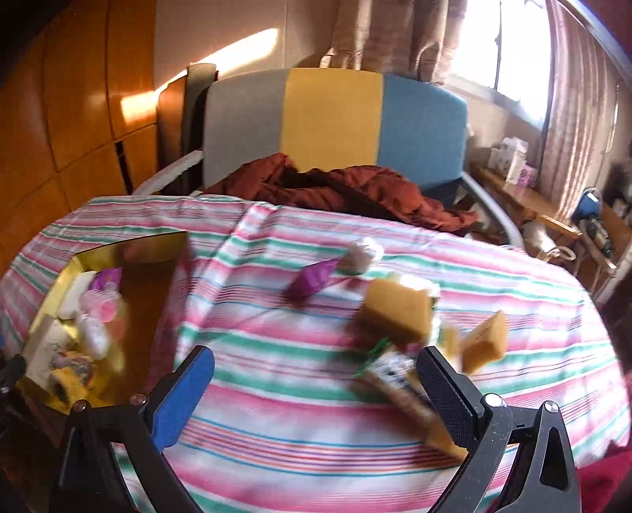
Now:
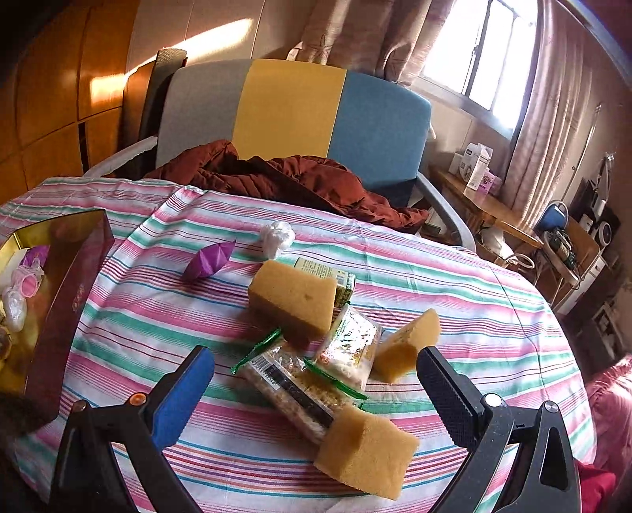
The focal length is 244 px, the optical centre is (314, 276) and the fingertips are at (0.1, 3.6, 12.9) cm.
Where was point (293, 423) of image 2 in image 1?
[407, 413]
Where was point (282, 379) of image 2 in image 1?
[397, 378]
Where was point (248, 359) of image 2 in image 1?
[367, 364]
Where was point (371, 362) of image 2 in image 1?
[460, 357]
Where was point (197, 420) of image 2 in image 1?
[327, 422]
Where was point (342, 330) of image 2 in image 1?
[432, 332]
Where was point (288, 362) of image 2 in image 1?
[399, 363]
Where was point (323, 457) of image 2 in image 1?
[434, 437]
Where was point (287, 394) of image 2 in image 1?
[403, 390]
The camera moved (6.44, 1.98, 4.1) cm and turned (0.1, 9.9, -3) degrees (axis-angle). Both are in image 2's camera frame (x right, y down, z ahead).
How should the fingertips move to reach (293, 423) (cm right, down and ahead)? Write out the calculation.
Match in image 1: (407, 413)
Lens distortion: too large to triangulate
Depth by eye ≈ 16.3 cm
Right of the camera ≈ -1.7 cm
Down from the camera ≈ 11.4 cm
Offset = (right, down, depth) - fingertips = (-1.7, 11.4, 16.3) - (0.1, 3.6, 12.9) = (-1.8, 7.8, 3.4) cm
Between the fingers? no
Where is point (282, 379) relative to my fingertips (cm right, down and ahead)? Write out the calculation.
Match in image 1: (397, 378)
Lens distortion: too large to triangulate
Depth by eye ≈ 18.0 cm
Right of the camera ≈ -2.6 cm
Down from the camera ≈ 8.2 cm
Offset = (right, down, depth) - fingertips = (-2.6, 8.2, 18.0) - (0.1, 3.6, 12.9) = (-2.7, 4.6, 5.1) cm
Between the fingers? no
